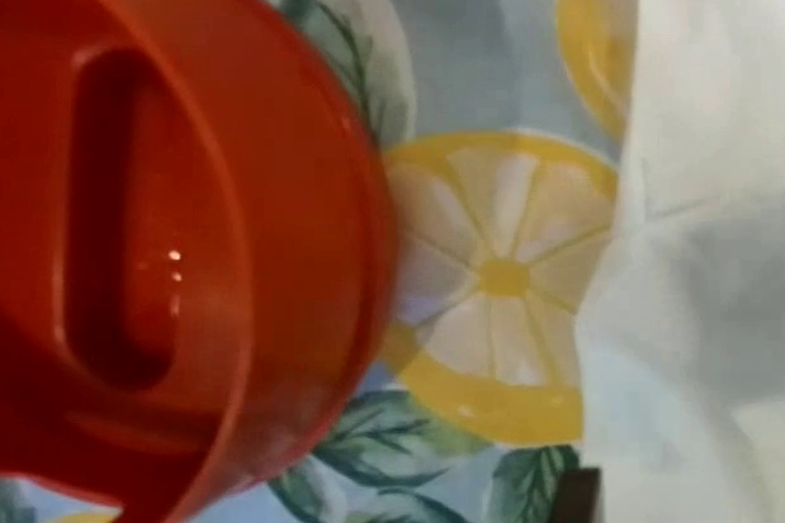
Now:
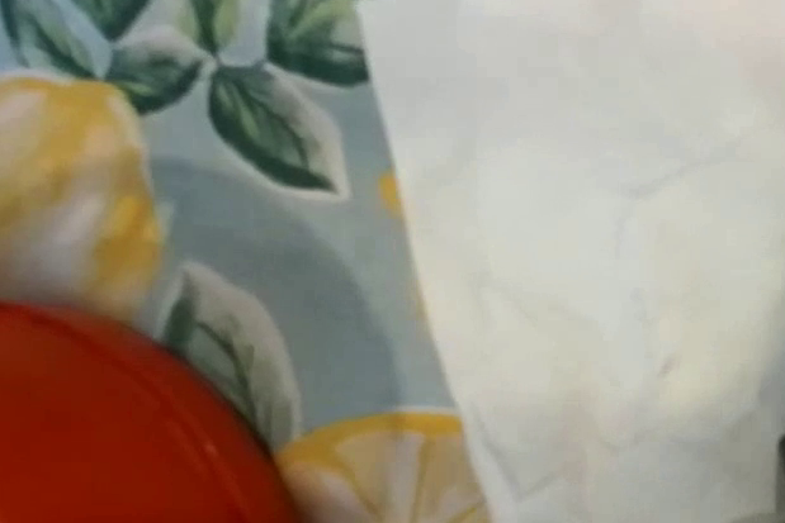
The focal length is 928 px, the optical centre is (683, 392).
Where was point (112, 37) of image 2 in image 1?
out of view
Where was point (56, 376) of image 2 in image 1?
[214, 3]
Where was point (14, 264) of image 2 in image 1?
out of view
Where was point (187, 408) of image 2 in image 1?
[322, 76]
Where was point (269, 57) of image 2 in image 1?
out of view
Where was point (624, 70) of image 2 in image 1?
out of view
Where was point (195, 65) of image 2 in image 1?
out of view
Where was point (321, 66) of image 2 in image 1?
out of view
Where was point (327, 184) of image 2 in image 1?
out of view
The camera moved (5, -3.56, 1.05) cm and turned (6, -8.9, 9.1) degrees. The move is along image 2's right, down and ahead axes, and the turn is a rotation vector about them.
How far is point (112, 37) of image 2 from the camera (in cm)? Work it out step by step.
In image 1: out of view, so can't triangulate
Depth by eye ≈ 19.6 cm
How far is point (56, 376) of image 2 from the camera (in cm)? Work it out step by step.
In image 1: (214, 3)
Lens distortion: small
Corrected for the turn = (214, 3) rotated by (-6, 8.9, -9.1) degrees = (352, 193)
Shift in x = 352 - 56 = 296 px
Pixels from centre = 352 - 683 = -331 px
Depth = (focal length * move right - pixels from centre * move ahead) / shift = (928 * 5 - (-331) * 1.05) / 296 = (4640 - (-347.55)) / 296 = 4987.55 / 296 = 16.8 cm
